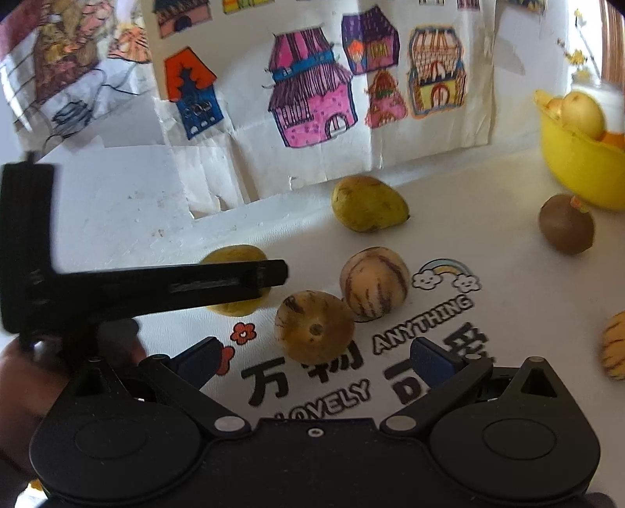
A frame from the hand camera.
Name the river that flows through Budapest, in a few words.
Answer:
The Danube
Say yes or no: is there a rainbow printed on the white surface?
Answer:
Yes, there is.
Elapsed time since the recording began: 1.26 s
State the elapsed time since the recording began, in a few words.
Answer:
1.26 s
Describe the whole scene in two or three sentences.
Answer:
Several round and oval fruits, some with dark stripes, rest on a white surface printed with cartoon designs and lettering. Colorful drawings of buildings hang on the wall behind, and a yellow bowl holding more items sits at the right. A black gripper fills the bottom of the view, and part of a hand holding a black device shows at the left.
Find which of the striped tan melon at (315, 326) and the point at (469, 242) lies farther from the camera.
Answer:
The point at (469, 242).
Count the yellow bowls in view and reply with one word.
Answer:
One
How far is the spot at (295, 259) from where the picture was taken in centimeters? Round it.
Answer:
~27 cm.
